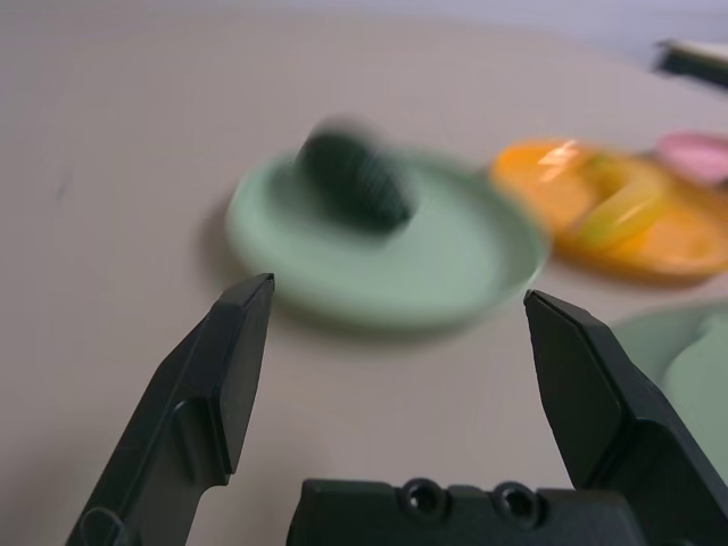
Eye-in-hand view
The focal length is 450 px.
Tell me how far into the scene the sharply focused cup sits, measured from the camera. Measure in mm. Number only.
not found

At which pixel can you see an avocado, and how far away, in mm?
(355, 176), 268 millimeters

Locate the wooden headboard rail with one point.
no wooden headboard rail visible

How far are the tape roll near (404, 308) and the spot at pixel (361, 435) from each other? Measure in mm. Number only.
no tape roll visible

